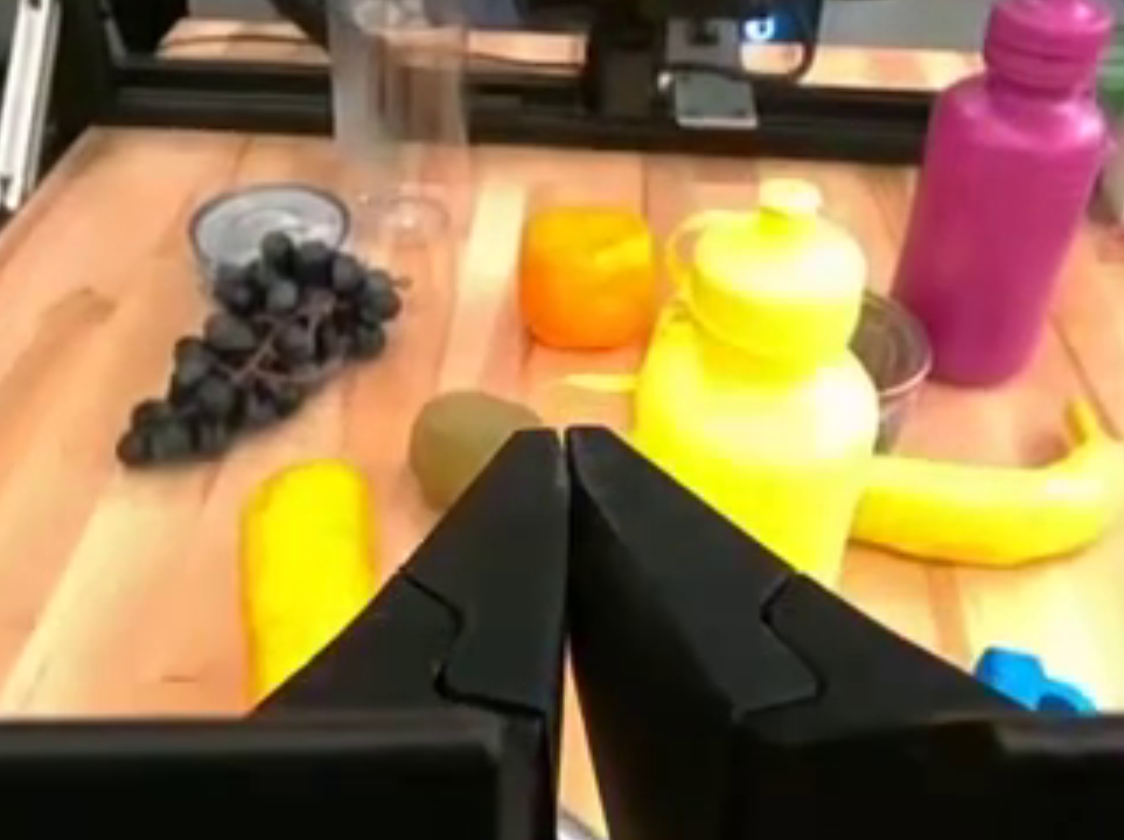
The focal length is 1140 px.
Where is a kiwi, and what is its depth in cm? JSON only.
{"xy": [467, 421], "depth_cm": 46.4}
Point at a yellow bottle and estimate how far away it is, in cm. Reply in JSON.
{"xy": [754, 393], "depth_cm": 32.4}
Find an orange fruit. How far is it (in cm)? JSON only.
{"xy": [586, 250], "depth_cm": 54.8}
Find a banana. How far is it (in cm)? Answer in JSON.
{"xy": [989, 516], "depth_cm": 44.0}
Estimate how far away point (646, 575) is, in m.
0.075
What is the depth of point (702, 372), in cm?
33.3
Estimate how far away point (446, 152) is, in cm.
64.8
